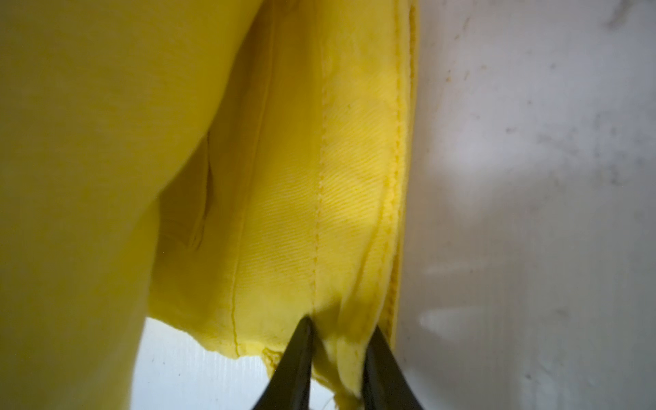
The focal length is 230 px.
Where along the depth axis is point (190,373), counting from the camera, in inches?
Point (190,373) lies at roughly 5.7 inches from the camera.

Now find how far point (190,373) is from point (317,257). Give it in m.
distance from point (317,257) to point (190,373) is roughly 0.126 meters

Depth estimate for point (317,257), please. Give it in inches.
The distance from the camera to point (317,257) is 3.8 inches.

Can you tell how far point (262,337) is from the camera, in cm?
The camera sees point (262,337) at a depth of 10.9 centimeters.

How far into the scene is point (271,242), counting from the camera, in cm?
Measured from the camera, point (271,242) is 10.3 centimeters away.

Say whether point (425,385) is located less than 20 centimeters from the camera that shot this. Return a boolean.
true

